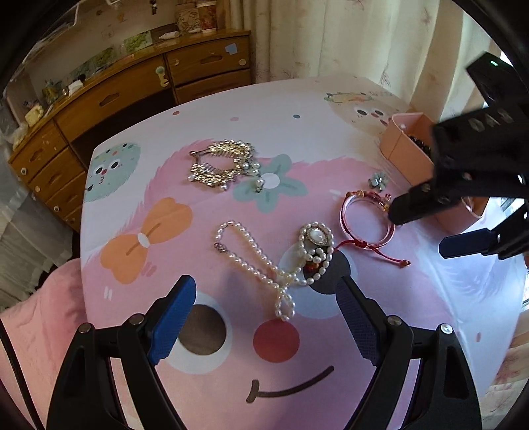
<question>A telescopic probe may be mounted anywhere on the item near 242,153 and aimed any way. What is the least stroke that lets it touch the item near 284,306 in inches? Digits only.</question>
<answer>2</answer>
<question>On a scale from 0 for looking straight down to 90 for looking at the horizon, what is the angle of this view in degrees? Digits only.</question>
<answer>31</answer>
